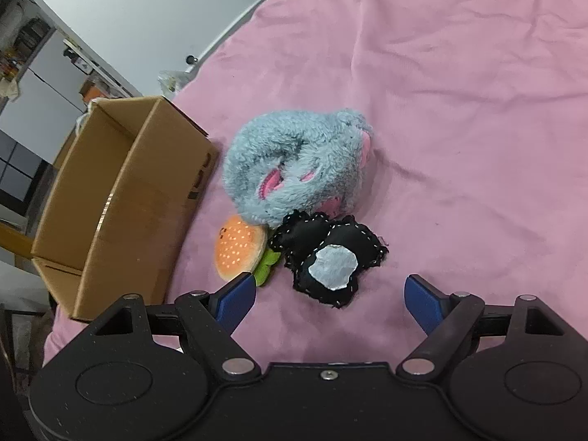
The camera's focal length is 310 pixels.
Looking at the image, the cardboard box at (134, 175) is positioned relative to the black stitched toy in this vertical direction: up.
The cardboard box at (134, 175), compared to the black stitched toy, appears on the left side in the image.
In the photo, the fluffy blue-grey plush appears, relative to the cardboard box at (134, 175), more to the right.
